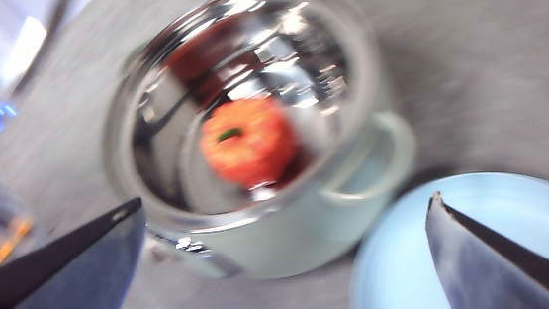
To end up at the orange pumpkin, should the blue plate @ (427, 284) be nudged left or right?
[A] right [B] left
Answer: B
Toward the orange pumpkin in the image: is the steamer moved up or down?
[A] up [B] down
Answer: A
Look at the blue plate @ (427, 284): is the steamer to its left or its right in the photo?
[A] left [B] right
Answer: A
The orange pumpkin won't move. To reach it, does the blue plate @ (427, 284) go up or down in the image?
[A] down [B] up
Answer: B
